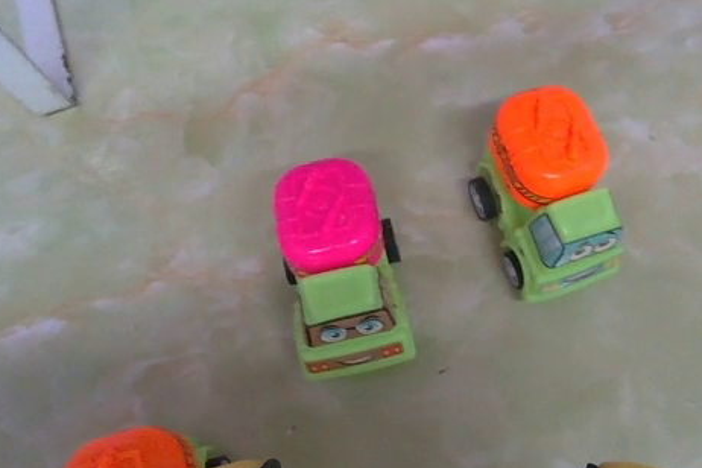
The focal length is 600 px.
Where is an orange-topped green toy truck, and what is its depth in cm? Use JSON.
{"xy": [540, 169], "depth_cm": 14.5}
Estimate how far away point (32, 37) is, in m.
0.199
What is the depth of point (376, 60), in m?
0.197
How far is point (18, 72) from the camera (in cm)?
16.9
